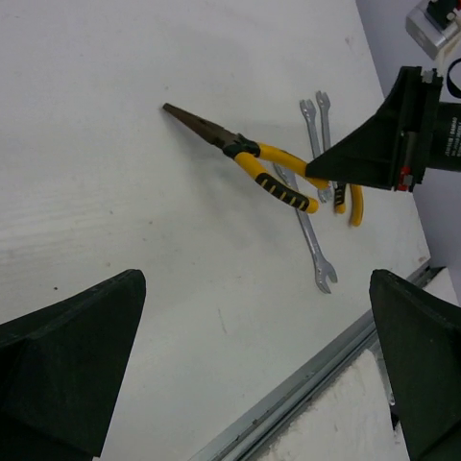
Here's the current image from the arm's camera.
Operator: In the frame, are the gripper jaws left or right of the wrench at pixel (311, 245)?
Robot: left
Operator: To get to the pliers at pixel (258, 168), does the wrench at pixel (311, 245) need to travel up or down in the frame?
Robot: up
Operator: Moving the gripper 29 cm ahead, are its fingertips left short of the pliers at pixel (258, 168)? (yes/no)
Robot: no
